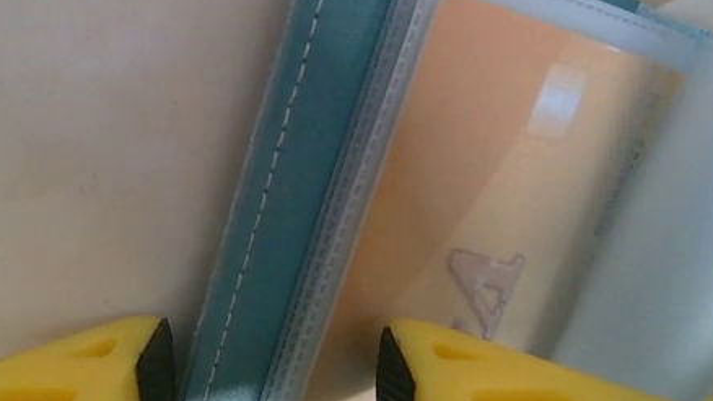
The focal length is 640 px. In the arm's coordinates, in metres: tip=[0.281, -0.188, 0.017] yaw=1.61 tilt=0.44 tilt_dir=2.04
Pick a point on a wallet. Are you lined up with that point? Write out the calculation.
Wallet: pixel (290, 173)
Spot straight below the gripper: (276, 346)
Offset right in the image ≈ 0.001 m
Offset up in the image ≈ 0.028 m
Image right, in the arm's axes = (cos(yaw), sin(yaw)) = (cos(1.61), sin(1.61)) = (-0.039, 0.999)
Image up, in the arm's axes = (-sin(yaw), cos(yaw)) = (-0.999, -0.039)
Move = offset right × image right + offset up × image up = 0.001 × (-0.039, 0.999) + 0.028 × (-0.999, -0.039) = (-0.028, 0.000) m
Target = tip + move = (0.281, -0.188) + (-0.028, 0.000) = (0.253, -0.188) m
Length of the move = √((-0.028)² + 0.000²) = 0.028 m
Lined up (within 0.02 m)? 0.028 ≥ 0.02, so no
